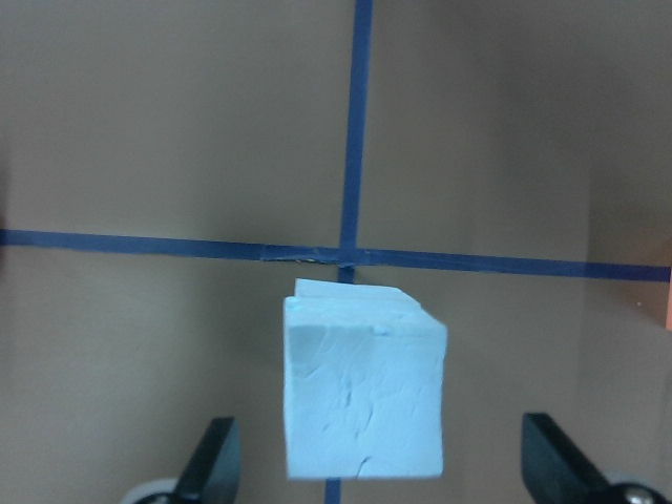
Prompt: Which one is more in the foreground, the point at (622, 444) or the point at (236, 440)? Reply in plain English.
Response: That would be the point at (236, 440).

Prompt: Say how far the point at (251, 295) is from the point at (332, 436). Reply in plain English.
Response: Somewhere around 132 millimetres.

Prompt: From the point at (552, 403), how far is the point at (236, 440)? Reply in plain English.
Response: It's about 235 millimetres.

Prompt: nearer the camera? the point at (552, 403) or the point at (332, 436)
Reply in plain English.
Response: The point at (332, 436) is closer.

